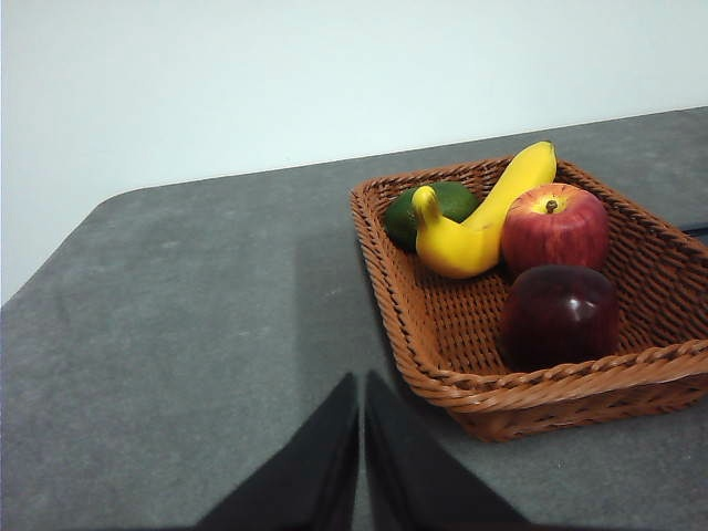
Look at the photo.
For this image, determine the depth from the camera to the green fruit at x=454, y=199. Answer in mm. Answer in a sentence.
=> From the viewpoint of this photo, the green fruit at x=454, y=199 is 412 millimeters away.
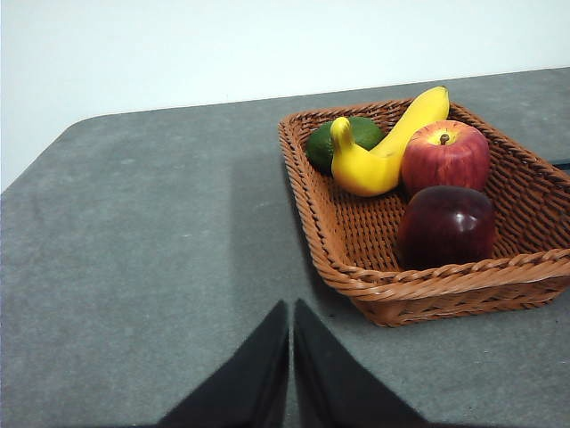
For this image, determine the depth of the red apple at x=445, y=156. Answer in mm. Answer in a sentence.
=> From the viewpoint of this photo, the red apple at x=445, y=156 is 316 millimeters away.
